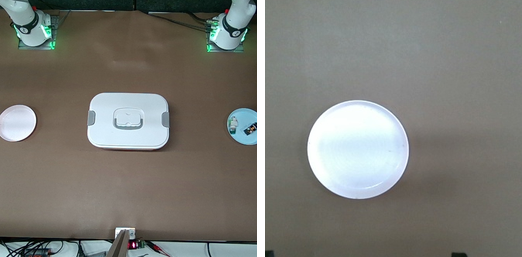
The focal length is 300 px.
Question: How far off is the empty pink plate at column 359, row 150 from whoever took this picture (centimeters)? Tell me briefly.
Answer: Close to 56.0 centimeters.

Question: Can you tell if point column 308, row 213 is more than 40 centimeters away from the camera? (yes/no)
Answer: yes

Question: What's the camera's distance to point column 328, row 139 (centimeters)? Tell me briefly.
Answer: That's 55.4 centimeters.

